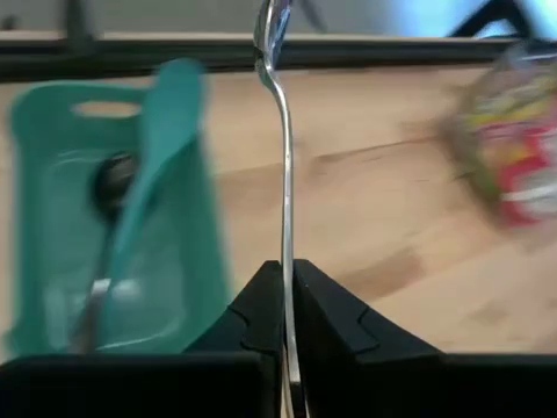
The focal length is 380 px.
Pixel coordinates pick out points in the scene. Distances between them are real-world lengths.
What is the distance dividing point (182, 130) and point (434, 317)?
0.835 ft

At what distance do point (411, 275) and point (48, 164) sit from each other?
0.292 meters

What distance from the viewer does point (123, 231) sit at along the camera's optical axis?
0.204 meters

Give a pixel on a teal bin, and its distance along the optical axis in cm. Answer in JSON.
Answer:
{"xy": [72, 221], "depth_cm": 22.4}

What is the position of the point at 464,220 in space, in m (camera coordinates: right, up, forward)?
(0.187, -0.011, 0.390)

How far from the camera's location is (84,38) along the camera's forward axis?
10.00 inches

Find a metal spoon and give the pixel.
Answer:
[287, 158]

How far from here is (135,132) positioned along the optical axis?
0.235 m

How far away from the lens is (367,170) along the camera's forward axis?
0.359 m

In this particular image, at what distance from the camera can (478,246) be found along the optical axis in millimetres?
382

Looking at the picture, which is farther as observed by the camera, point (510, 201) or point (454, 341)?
point (510, 201)

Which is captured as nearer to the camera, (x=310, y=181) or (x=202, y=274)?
(x=202, y=274)

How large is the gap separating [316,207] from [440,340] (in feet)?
0.493

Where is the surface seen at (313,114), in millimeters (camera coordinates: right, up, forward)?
(33, 89, 358)

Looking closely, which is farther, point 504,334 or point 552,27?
point 552,27

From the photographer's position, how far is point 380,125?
0.392 metres

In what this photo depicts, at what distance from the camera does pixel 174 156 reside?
0.727 ft

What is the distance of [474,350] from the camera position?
32.7 cm
